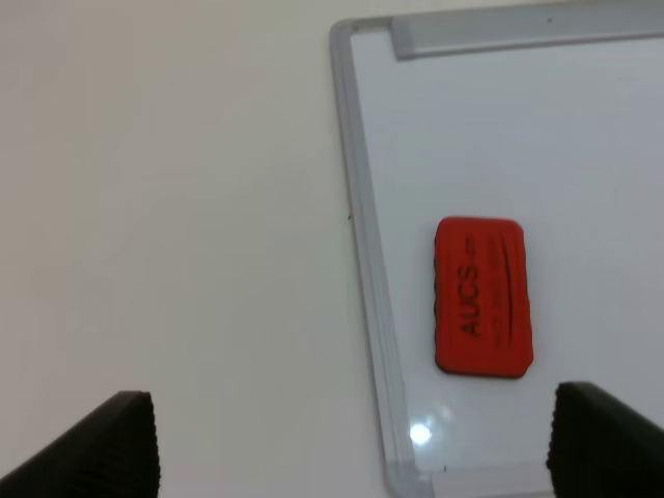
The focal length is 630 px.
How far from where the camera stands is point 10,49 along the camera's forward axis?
1.382 ft

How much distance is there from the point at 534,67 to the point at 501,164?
7.5 centimetres

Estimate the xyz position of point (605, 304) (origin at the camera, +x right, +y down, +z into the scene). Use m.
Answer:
(0.143, 0.028, 0.339)

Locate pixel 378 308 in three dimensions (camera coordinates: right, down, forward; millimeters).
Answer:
(22, 31, 342)

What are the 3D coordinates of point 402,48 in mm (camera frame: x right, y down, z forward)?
(42, -132, 408)

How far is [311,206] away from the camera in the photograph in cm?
37.1

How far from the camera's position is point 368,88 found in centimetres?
40.1

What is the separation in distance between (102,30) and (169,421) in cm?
26.9

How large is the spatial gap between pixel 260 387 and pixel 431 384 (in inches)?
3.45

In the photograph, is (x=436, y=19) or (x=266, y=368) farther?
(x=436, y=19)

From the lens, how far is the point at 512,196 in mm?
367

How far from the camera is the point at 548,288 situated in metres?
0.343

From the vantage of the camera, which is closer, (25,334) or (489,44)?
(25,334)

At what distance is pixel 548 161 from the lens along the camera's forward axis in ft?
1.234

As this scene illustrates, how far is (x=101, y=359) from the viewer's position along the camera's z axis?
332 millimetres

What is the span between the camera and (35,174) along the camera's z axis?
0.380m

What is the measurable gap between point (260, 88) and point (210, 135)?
0.047 m

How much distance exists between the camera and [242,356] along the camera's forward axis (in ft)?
1.091

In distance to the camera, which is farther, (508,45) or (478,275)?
(508,45)

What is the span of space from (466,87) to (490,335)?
0.167 meters

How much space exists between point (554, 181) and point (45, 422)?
30.6 centimetres
